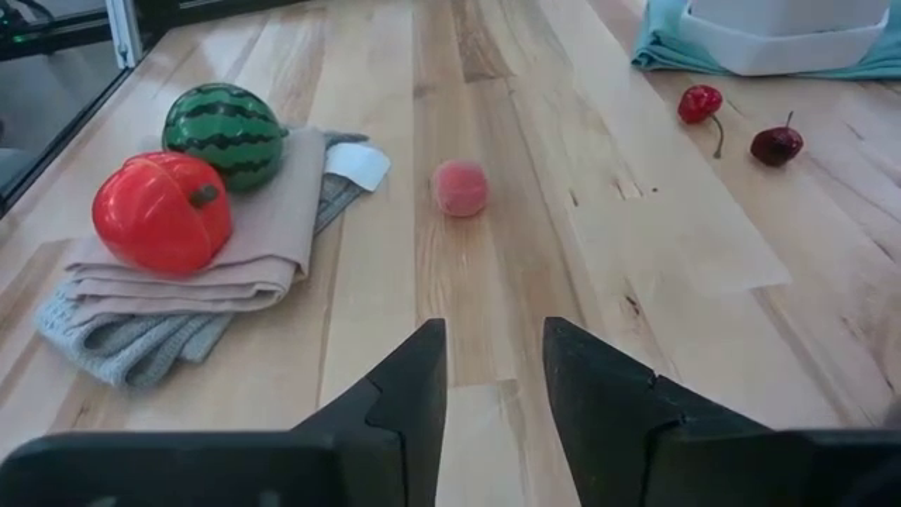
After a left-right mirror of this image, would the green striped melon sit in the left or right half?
right

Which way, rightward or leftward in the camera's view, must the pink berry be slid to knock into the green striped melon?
leftward

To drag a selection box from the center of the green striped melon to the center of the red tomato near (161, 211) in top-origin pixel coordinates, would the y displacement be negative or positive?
positive

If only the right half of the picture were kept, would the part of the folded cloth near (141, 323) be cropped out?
yes

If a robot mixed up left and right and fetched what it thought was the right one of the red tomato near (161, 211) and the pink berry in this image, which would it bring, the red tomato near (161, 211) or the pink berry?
the red tomato

